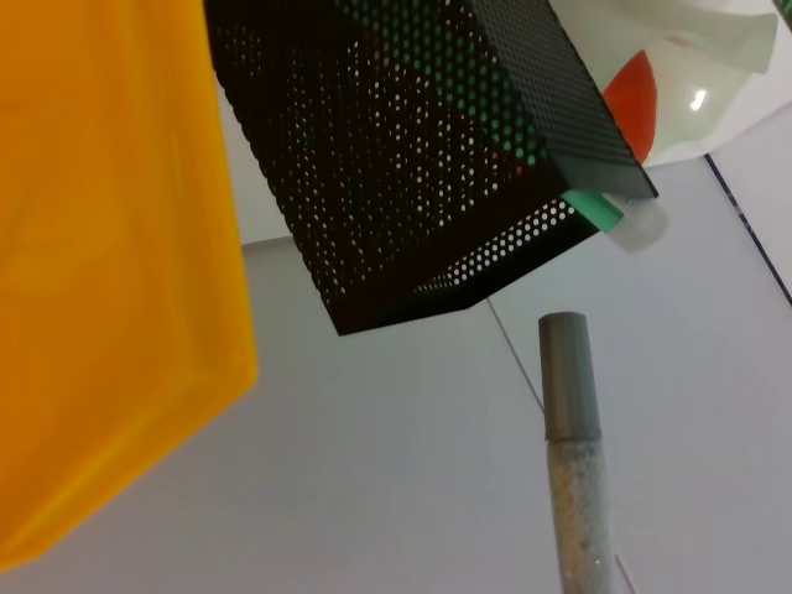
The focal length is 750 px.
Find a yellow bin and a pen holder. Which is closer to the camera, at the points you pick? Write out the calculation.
Yellow bin: at (100, 246), depth ≈ 13.4 cm
Pen holder: at (408, 147), depth ≈ 17.7 cm
Compare the depths: 13.4 < 17.7
Closer to the camera: yellow bin
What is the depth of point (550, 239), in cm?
23.1
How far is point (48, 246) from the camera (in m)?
0.15
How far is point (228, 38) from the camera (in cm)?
20.9
